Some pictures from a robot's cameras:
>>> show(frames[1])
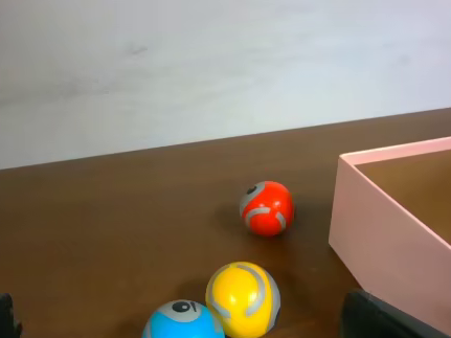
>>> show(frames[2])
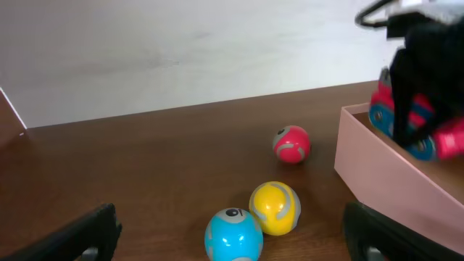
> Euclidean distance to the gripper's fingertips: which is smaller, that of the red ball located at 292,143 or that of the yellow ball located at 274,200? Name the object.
The yellow ball
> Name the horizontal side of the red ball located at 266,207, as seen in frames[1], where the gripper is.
Left
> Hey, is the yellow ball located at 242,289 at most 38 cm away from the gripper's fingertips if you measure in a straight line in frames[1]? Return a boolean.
True
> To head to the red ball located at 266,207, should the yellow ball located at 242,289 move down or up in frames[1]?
Up
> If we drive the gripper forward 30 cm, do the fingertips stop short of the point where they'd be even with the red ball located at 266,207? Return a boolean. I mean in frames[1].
False
